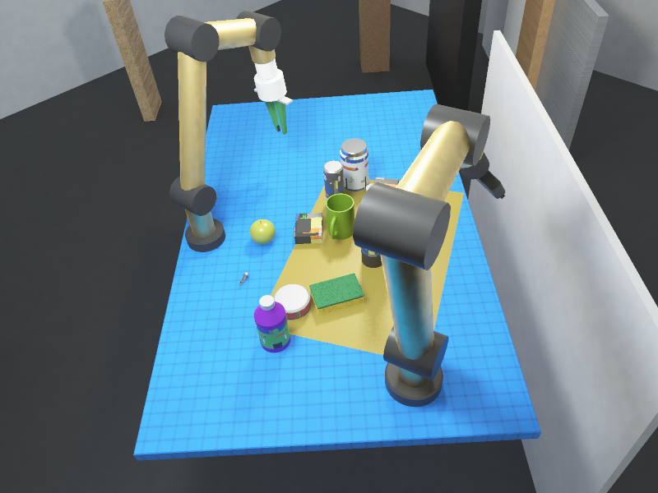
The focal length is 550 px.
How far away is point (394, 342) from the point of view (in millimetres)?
1019

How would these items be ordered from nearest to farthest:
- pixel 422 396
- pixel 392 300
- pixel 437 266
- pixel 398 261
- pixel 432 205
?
pixel 432 205, pixel 398 261, pixel 392 300, pixel 422 396, pixel 437 266

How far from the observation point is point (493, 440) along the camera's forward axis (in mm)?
1062

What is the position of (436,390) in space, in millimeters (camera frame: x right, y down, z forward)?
(211, 283, 1081)

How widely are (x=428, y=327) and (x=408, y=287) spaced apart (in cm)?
16.5

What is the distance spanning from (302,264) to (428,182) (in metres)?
0.69

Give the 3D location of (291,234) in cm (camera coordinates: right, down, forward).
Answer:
(-10.0, -3.2, 146.5)

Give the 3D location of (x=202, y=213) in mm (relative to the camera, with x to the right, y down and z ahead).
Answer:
(-311, -82, 1355)

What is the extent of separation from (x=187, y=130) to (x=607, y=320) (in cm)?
99.5

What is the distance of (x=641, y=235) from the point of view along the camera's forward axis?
240.0 cm

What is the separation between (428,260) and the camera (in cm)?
68.3

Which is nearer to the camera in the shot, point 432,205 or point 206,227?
point 432,205

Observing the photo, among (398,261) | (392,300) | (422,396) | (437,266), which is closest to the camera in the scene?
(398,261)

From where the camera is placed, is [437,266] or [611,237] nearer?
[611,237]

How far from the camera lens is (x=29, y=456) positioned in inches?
73.38

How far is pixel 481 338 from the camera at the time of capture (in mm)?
1197

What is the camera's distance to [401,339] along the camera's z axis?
948 millimetres

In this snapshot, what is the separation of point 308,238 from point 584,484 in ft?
2.94

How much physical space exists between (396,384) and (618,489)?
1.05 metres

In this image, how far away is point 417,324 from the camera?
0.88 metres

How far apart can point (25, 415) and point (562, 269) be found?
73.05 inches

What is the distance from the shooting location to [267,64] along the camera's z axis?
4.485ft
